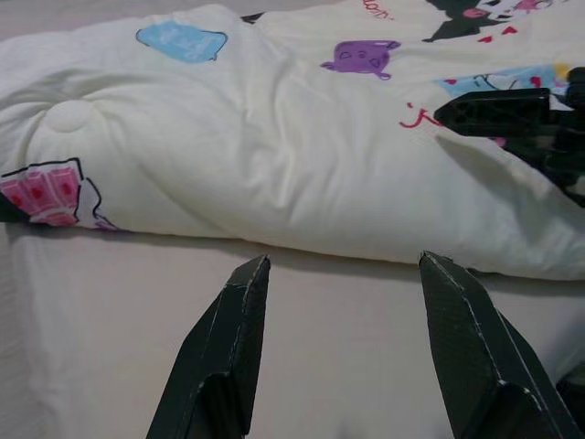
The photo places the spot at [361, 255] at a depth of 27 centimeters.
Measured point to point, the spot at [361, 255] and the spot at [238, 35] are 28 centimeters apart.
The camera is separated from the spot at [120, 308] by 27 centimeters.
